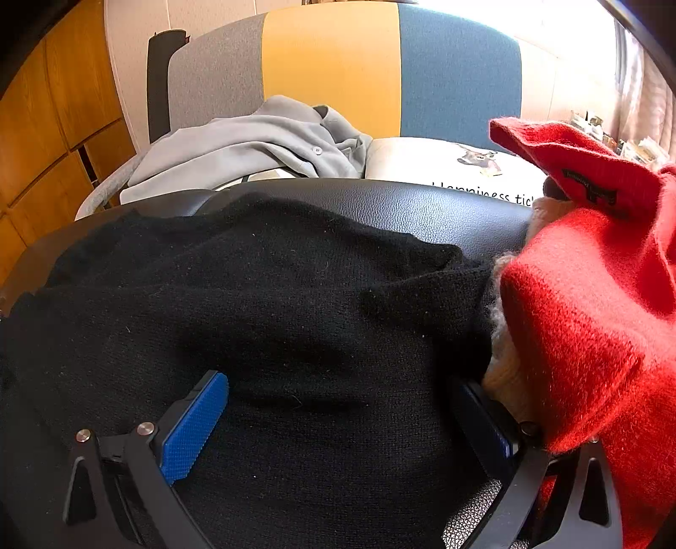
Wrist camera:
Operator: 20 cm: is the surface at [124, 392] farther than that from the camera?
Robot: no
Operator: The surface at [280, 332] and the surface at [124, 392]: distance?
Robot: roughly 9.9 cm
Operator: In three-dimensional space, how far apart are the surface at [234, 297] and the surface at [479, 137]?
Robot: roughly 76.6 cm
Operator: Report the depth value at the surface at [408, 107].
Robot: roughly 53.6 cm
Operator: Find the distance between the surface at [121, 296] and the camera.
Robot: roughly 12.8 cm
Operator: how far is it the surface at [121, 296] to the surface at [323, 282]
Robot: roughly 13.5 cm
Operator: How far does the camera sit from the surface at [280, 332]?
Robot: roughly 11.1 cm
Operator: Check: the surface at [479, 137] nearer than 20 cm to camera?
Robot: no
